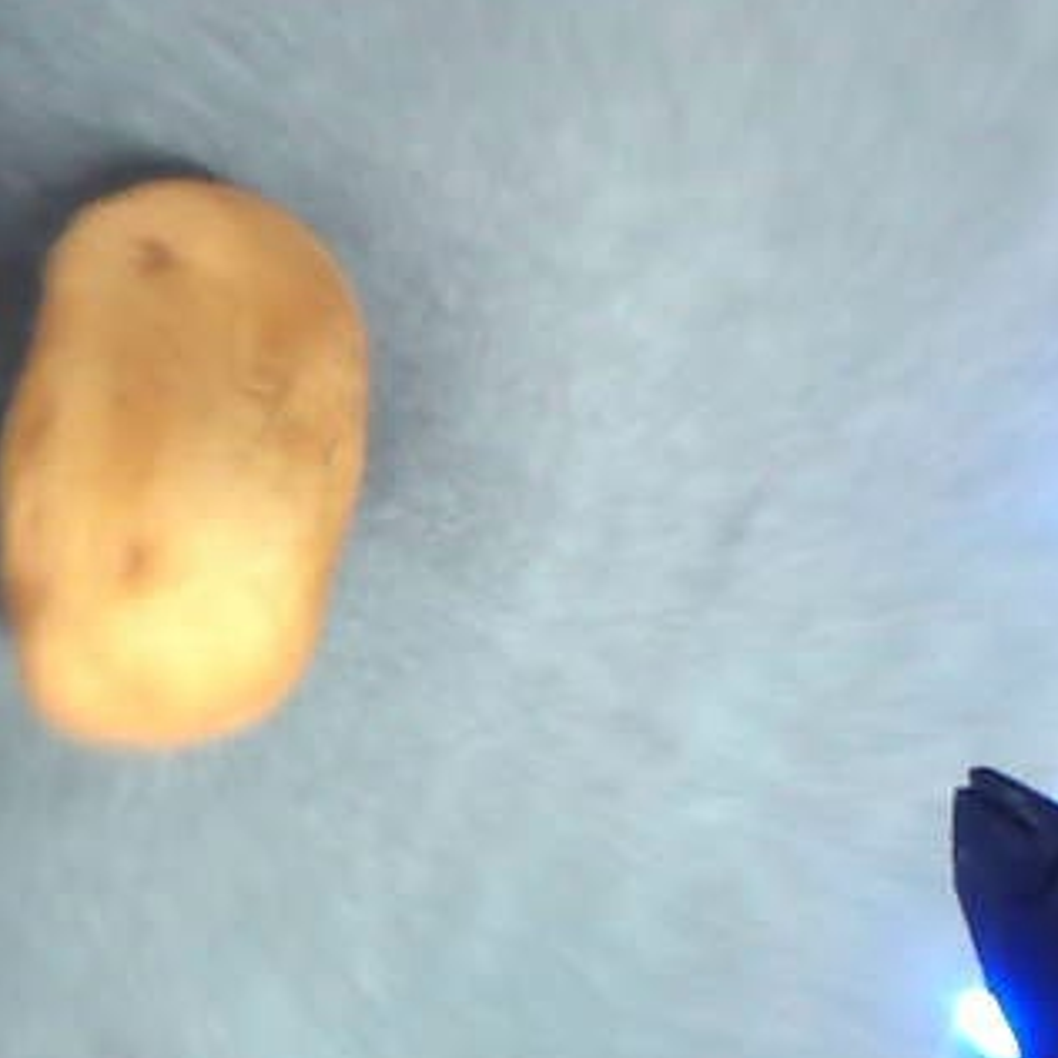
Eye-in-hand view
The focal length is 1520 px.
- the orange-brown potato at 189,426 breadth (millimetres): 57
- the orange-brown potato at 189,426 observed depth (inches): 9
